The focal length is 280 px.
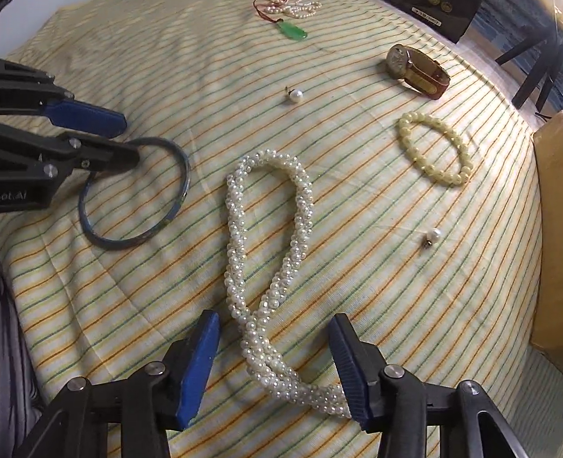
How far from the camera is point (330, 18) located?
0.728 ft

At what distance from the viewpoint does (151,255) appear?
12.4 cm

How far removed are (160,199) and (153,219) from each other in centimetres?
1.2

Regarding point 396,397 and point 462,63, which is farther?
point 462,63

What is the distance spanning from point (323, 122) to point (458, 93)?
17.0 centimetres

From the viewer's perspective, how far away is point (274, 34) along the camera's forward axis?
0.197m

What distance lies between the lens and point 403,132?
0.545ft

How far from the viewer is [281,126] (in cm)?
15.8

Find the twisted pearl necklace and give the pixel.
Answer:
(265, 256)

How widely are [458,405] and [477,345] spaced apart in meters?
0.092

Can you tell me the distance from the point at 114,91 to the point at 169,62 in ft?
0.157

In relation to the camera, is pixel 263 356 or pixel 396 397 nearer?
pixel 396 397

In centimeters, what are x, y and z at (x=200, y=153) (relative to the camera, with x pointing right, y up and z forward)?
(-4.5, 4.3, 14.7)

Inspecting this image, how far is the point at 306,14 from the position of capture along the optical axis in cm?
21.9

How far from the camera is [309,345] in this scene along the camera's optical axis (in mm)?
117

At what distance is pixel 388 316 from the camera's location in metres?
0.124

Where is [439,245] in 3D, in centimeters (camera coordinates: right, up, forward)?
(9.3, -0.8, 14.1)

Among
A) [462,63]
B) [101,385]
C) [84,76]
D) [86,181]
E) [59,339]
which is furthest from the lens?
[462,63]
